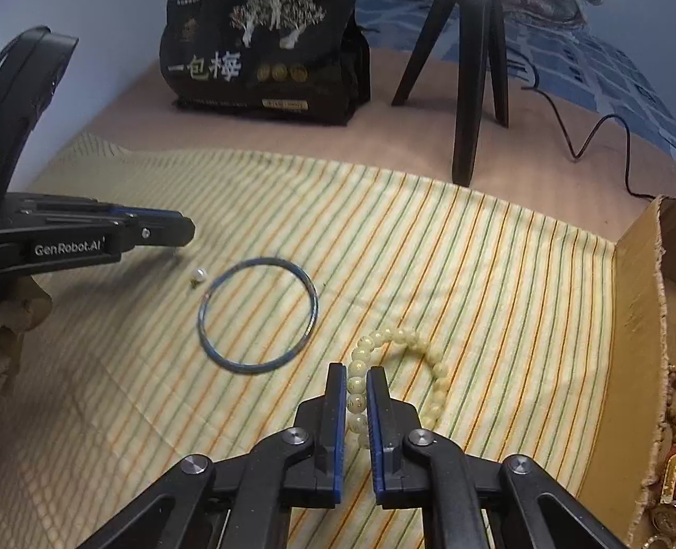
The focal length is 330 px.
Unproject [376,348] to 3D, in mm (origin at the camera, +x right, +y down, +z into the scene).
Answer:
(20, 37, 161)

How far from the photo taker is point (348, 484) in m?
0.126

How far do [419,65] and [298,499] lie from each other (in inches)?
12.27

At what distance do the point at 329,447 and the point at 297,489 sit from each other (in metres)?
0.014

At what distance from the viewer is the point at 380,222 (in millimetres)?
202

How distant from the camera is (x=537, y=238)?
187 mm

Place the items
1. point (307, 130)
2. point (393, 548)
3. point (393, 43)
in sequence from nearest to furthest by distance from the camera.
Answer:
1. point (393, 548)
2. point (307, 130)
3. point (393, 43)

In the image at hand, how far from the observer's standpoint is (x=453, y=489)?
2.19 inches

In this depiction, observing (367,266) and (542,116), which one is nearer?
(367,266)

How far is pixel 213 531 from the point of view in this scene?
0.180 ft

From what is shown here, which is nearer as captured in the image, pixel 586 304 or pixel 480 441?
pixel 480 441

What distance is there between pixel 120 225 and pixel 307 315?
10.6 centimetres

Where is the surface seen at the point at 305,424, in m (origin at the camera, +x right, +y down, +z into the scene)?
(-0.010, 0.043, 0.086)

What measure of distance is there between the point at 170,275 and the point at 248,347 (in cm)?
8.0

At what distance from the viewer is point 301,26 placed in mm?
213

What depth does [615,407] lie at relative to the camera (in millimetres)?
107

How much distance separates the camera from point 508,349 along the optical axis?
0.151 meters

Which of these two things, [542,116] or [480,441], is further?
[542,116]

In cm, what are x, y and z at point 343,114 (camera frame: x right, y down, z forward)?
(0.4, -14.1, 26.3)

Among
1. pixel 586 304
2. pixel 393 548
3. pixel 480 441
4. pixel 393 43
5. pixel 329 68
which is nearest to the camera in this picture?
pixel 393 548

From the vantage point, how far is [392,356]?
0.517 ft

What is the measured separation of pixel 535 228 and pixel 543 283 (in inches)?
1.72

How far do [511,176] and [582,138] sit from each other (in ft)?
0.484
